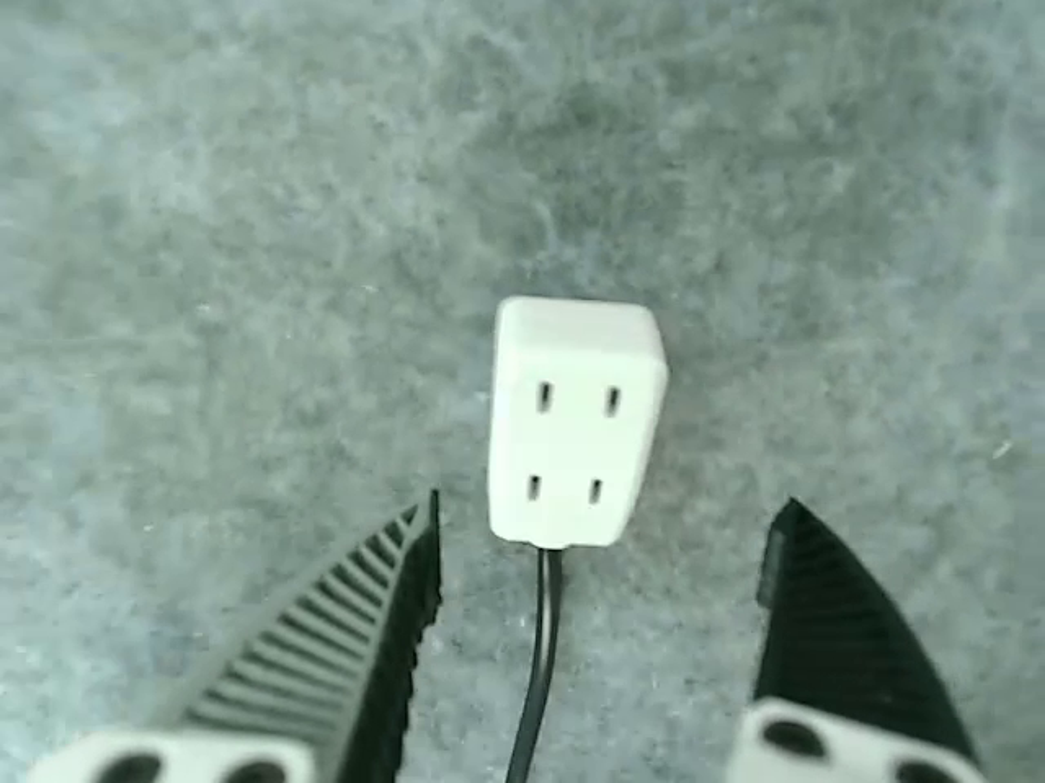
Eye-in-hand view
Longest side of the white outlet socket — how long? 4.9 cm
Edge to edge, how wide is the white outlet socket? 3.0 cm
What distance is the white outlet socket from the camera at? 13.4 cm
